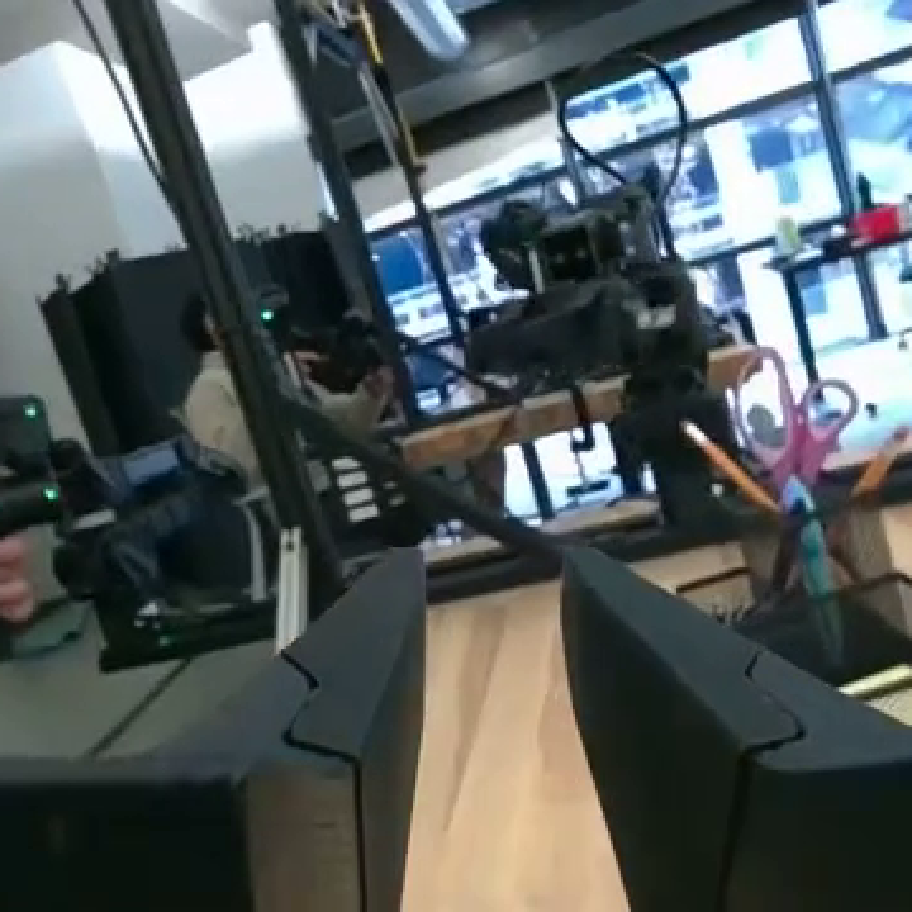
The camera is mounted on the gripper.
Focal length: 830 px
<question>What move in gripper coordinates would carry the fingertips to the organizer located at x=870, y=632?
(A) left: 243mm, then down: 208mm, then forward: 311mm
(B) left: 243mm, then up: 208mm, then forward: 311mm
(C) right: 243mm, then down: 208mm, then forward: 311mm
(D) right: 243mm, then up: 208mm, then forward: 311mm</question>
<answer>(C) right: 243mm, then down: 208mm, then forward: 311mm</answer>
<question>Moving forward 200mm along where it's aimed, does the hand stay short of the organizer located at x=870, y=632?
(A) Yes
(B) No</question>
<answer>(A) Yes</answer>
